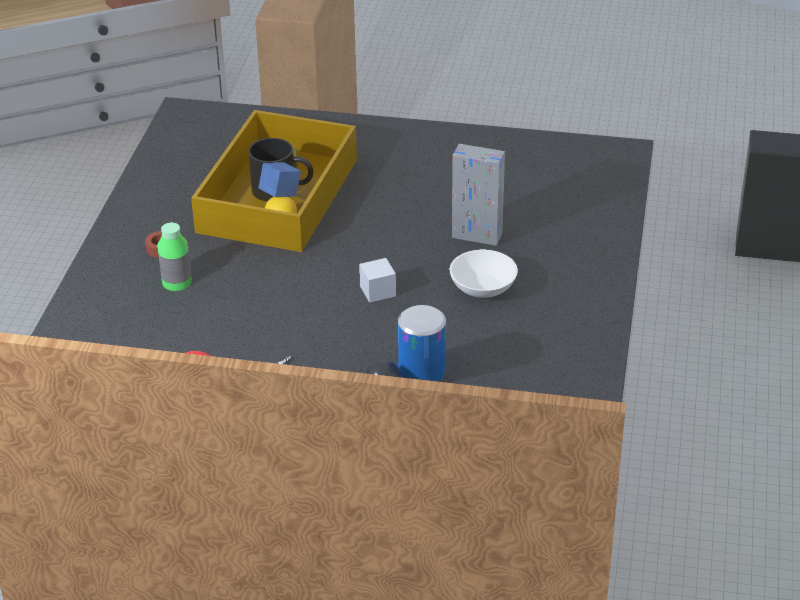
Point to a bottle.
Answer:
(174, 258)

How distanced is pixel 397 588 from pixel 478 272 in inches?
22.63

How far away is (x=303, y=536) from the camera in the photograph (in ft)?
8.26

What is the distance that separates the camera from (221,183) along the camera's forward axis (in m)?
3.00

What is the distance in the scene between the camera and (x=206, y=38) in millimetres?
4761

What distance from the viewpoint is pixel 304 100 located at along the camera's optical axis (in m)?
4.15

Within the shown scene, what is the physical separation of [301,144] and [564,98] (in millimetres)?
1943

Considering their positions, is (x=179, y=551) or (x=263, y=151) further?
(x=263, y=151)

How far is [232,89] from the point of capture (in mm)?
4979

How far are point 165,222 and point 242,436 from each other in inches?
26.38

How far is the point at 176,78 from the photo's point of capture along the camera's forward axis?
15.754 feet

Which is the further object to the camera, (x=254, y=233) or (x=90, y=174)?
(x=90, y=174)

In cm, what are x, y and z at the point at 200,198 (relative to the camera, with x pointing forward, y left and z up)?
(288.5, 34.5, 17.6)

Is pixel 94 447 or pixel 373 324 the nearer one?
pixel 94 447

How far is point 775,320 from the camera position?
161.00 inches

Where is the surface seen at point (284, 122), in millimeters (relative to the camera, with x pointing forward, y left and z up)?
(3098, 215, 330)

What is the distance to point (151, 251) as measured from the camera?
287.4 cm

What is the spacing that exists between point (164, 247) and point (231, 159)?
326mm

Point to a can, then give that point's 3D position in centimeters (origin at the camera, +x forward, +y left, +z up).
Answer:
(422, 343), at (254.5, -3.4, -6.6)
